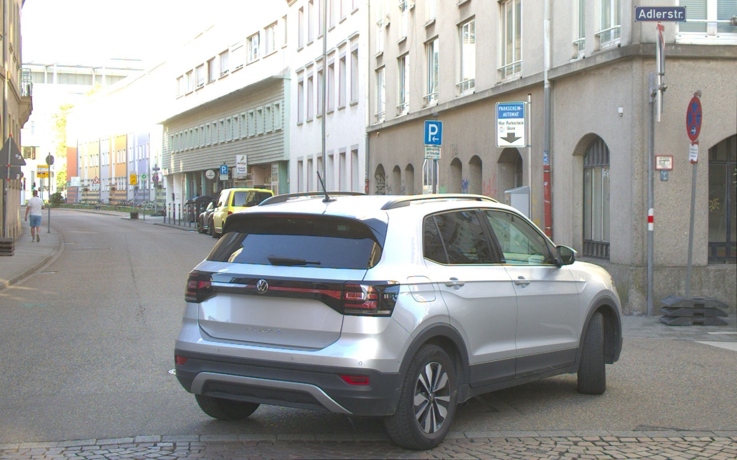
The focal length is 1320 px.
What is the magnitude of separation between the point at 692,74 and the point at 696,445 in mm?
10193

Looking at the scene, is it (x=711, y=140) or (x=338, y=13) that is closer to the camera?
(x=711, y=140)

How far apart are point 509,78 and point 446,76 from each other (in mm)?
5946

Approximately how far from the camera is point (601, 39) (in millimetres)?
19623

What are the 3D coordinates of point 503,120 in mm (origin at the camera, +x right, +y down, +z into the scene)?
(2640, -1995, 25224)

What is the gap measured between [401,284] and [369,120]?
33.0m

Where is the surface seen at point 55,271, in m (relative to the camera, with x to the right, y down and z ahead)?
(-6.71, 1.00, 28.44)

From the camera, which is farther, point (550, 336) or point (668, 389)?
point (668, 389)

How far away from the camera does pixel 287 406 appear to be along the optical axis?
7.90 meters

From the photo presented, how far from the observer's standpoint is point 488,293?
856cm

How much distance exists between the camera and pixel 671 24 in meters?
16.3

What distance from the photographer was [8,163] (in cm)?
3334

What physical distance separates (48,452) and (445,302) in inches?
105

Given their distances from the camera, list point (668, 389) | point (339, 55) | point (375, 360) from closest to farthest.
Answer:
point (375, 360)
point (668, 389)
point (339, 55)

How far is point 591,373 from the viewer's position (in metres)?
9.94

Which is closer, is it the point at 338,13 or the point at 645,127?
the point at 645,127

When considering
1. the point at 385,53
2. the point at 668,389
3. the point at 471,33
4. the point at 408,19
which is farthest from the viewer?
the point at 385,53

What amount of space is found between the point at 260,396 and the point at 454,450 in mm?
1288

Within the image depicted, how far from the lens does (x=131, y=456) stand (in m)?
8.07

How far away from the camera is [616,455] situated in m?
8.26

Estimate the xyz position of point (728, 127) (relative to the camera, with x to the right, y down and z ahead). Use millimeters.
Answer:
(4947, -1330, 17964)

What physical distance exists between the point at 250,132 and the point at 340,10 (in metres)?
18.9

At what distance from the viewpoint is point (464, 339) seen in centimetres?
812
